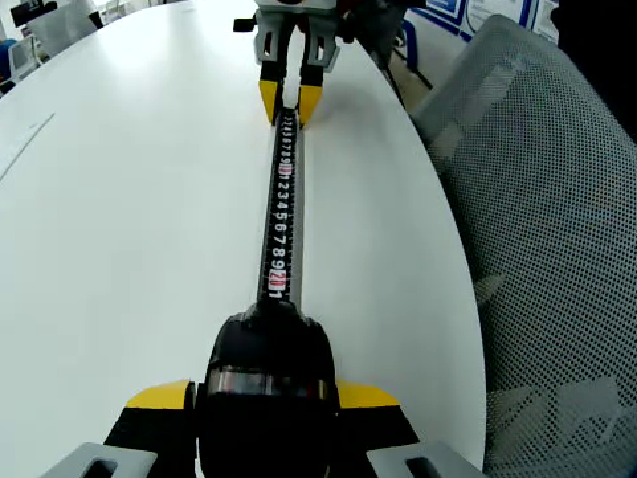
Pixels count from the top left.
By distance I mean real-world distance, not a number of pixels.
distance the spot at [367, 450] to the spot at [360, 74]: 480 mm.
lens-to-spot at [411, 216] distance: 237 mm.
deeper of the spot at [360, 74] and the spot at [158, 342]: The spot at [360, 74].
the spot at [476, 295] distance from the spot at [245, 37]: 638 mm.
